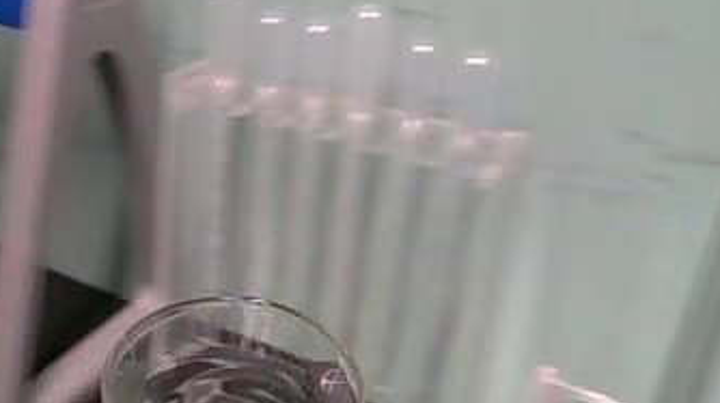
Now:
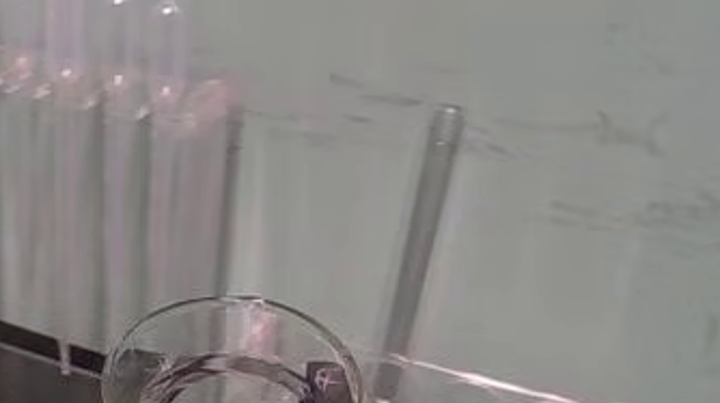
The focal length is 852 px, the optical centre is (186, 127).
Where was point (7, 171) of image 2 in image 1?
[266, 205]
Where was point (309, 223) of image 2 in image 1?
[589, 280]
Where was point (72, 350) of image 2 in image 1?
hidden
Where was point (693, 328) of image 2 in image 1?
out of view
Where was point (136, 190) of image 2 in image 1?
[401, 233]
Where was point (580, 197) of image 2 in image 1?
out of view
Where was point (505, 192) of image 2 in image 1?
out of view
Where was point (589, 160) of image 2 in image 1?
out of view
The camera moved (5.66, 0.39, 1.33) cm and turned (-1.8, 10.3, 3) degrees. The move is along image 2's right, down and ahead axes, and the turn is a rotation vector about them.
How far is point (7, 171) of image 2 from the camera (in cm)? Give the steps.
In image 1: (266, 205)
Lens distortion: small
With the camera's turn undone = (266, 205) rotated by (1.8, -10.3, -3) degrees = (116, 178)
Shift in x = 116 - 7 = 109 px
Pixels from centre = 116 - 186 = -70 px
Depth = (focal length * move right - pixels from centre * move ahead) / shift = (852 * 5.66 - (-70) * 1.33) / 109 = (4822.32 - (-93.1)) / 109 = 4915.42 / 109 = 45.1 cm
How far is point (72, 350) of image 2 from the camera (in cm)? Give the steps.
In image 1: hidden, so can't triangulate
Depth ≈ 46.9 cm
